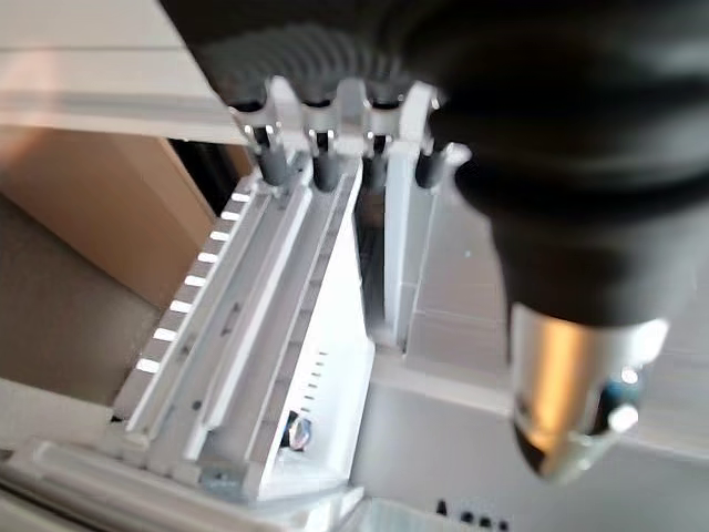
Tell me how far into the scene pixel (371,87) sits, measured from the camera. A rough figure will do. 0.13 m.
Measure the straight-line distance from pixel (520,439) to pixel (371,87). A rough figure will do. 0.14 m.
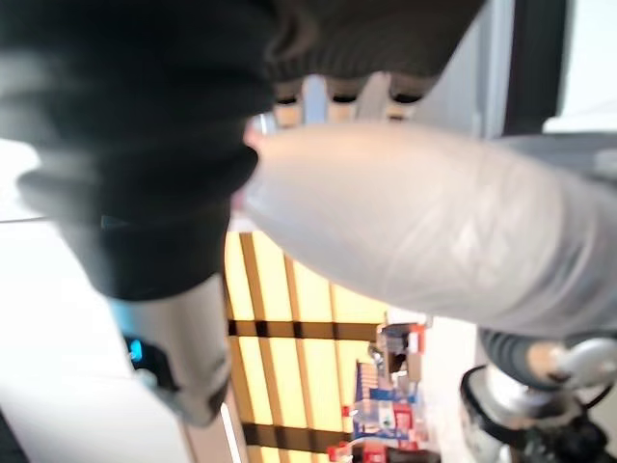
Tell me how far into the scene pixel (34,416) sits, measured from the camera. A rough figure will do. 1.29 m.
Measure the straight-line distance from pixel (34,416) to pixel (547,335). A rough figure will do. 1.83 m.
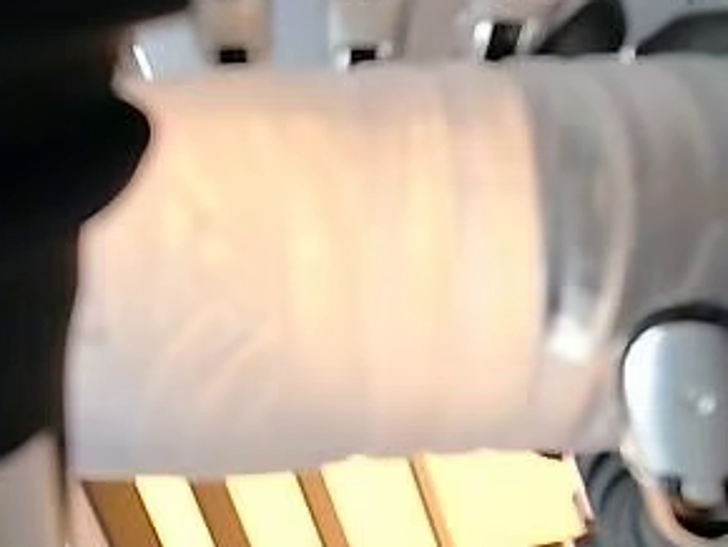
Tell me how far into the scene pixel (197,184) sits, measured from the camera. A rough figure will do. 0.12 m.
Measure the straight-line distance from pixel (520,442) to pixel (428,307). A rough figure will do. 0.03 m.
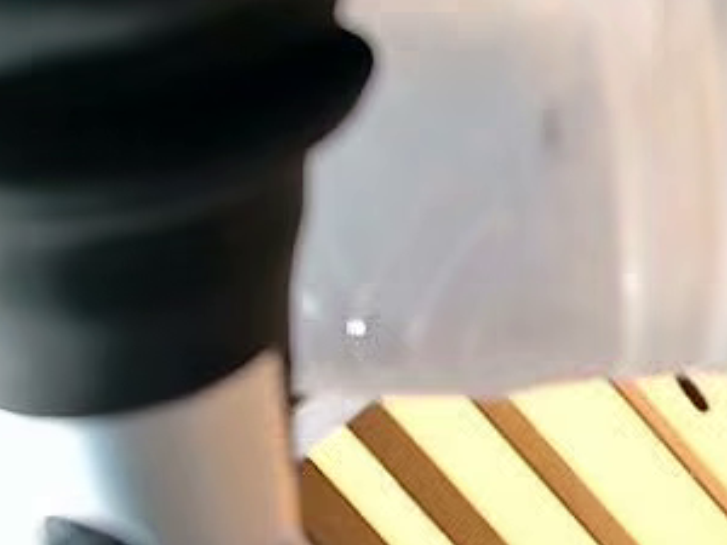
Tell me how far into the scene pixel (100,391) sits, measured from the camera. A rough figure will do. 0.07 m.
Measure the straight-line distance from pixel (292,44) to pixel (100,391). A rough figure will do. 0.03 m.
